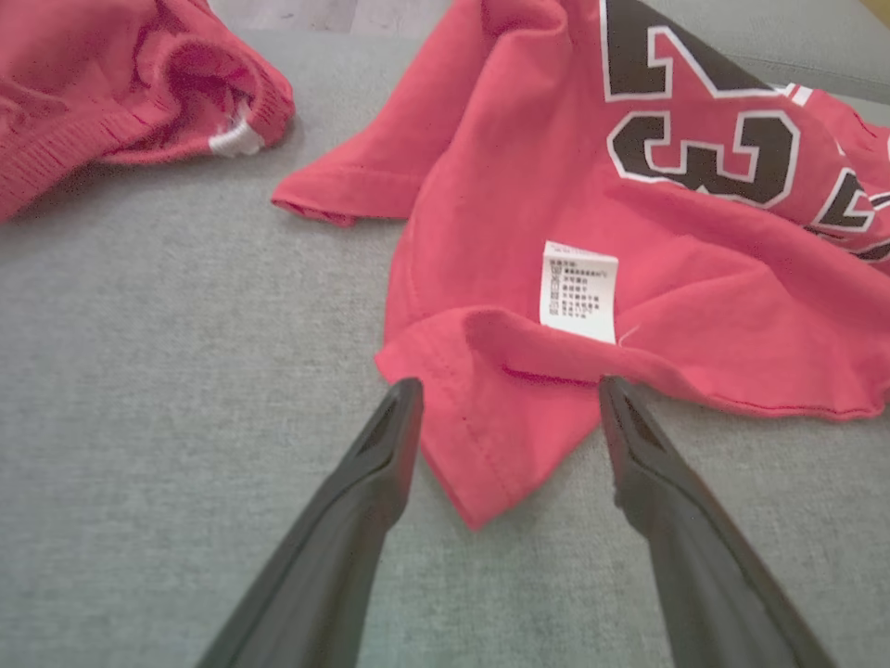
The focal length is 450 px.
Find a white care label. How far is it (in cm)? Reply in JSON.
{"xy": [578, 270], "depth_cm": 15.6}
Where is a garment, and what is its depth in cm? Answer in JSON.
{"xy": [832, 289], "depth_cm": 17.6}
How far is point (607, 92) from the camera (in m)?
0.194
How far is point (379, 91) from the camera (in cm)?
24.3
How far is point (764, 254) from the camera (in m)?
0.185
